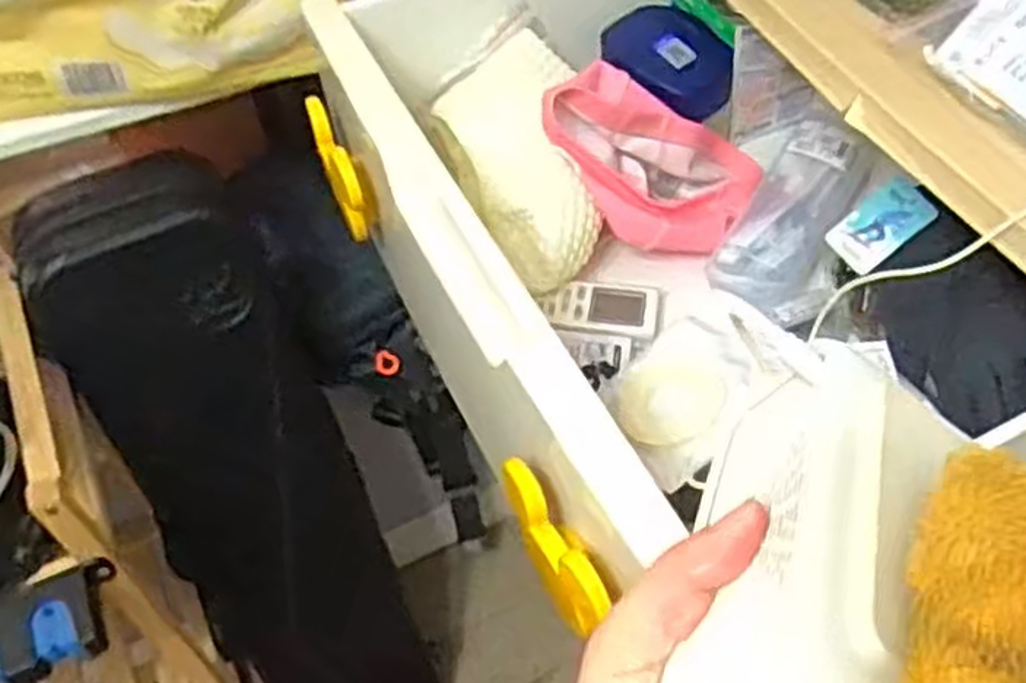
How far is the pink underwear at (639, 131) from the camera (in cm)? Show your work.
Edge pixels: (542, 99), (735, 226)
Physical span ~ 17.4 cm
Apparent span = sqrt((735 - 542)**2 + (226 - 99)**2) = 231 px
Focal length ~ 990 px
Depth = focal length * physical span / apparent span = 990 * 17.4 / 231 = 74.6 cm
